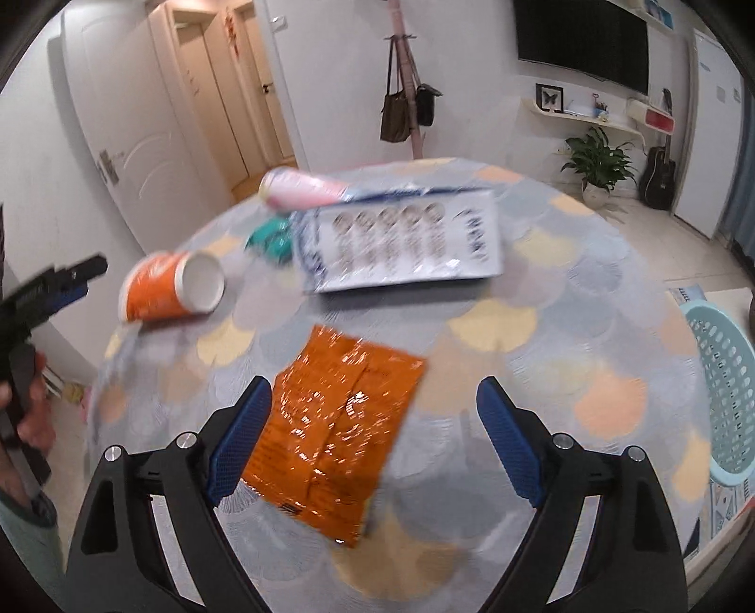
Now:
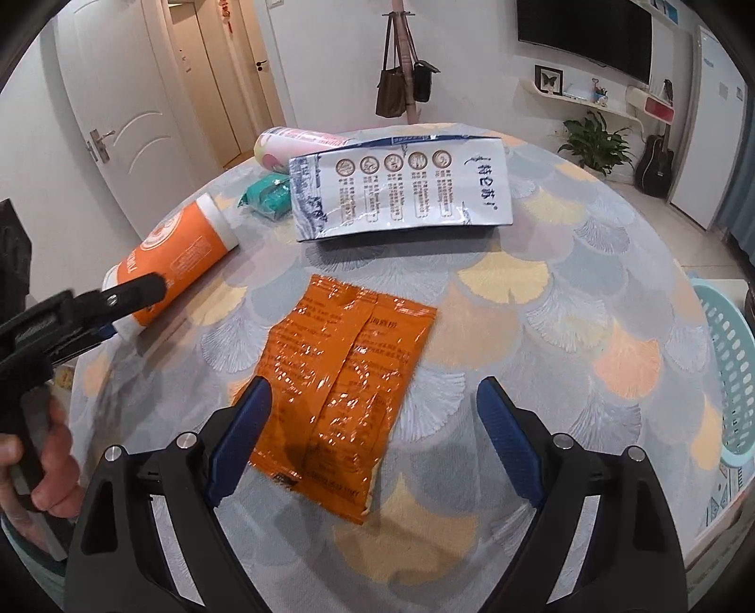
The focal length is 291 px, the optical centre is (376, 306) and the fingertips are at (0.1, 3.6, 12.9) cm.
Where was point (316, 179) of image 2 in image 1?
[316, 235]
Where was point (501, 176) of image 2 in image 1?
[490, 227]
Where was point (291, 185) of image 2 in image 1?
[293, 238]
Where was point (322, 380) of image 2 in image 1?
[322, 424]
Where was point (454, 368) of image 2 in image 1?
[442, 414]
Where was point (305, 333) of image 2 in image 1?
[307, 380]
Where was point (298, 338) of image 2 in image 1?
[301, 385]
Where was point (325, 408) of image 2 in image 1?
[324, 449]
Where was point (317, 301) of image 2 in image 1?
[318, 350]
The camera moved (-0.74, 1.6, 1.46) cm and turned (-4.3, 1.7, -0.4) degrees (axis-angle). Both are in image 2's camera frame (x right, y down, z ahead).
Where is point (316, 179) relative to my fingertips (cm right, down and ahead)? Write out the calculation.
Same point in image 1: (316, 235)
Lens distortion: too large to triangulate
Depth by eye ~ 15.5 cm
Right of the camera ~ -3.5 cm
Down from the camera ~ -7.4 cm
Offset = (right, down, depth) - fingertips = (-3.5, -7.4, 15.5) - (0.1, 3.6, 12.9) = (-3.6, -11.0, 2.6) cm
Between the fingers? no
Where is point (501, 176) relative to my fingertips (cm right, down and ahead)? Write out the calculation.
Same point in image 1: (490, 227)
Lens distortion: too large to triangulate
Depth by eye ~ 14.8 cm
Right of the camera ~ 7.3 cm
Down from the camera ~ -7.7 cm
Offset = (right, down, depth) - fingertips = (7.3, -7.7, 14.8) - (0.1, 3.6, 12.9) = (7.2, -11.3, 1.9) cm
Between the fingers? no
